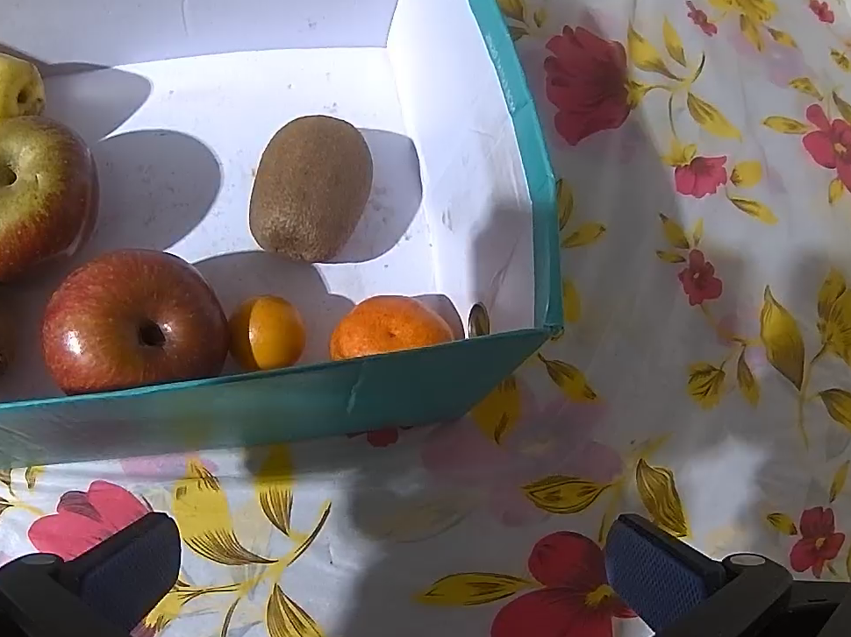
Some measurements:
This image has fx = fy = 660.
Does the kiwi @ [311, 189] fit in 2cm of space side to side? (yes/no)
No
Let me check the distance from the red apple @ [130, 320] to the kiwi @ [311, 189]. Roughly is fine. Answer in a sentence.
The distance is about 9cm.
